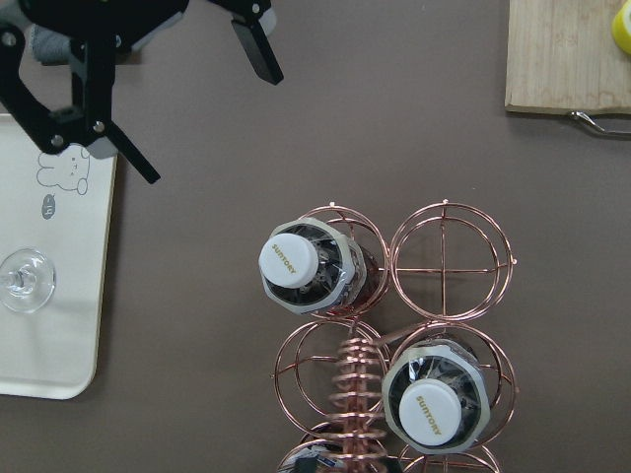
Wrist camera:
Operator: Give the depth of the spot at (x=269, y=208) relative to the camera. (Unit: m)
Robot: Approximately 0.483 m.
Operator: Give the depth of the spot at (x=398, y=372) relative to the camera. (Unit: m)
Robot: Approximately 0.293 m.
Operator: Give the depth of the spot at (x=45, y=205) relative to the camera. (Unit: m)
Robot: Approximately 0.511 m.
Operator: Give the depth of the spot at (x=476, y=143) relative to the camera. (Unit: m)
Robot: Approximately 0.465 m.
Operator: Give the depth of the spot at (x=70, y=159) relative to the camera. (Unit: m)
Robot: Approximately 0.514 m.
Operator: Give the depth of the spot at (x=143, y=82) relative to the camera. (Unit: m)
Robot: Approximately 0.516 m.
